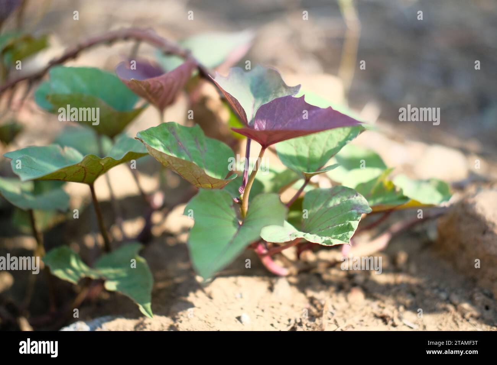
Question: Give your best guess for how wide the leaf petiole seen at (250, 183) is. Answer in millimetres. Roughly is fine. Answer in a sentence.
Answer: I'd say 3 millimetres.

Question: How far do you reckon the green leaf seen at (71, 161) is from the purple leaf seen at (292, 121) (millimetres)? Roughly is fine. Tell me briefly.
Answer: approx 146 millimetres

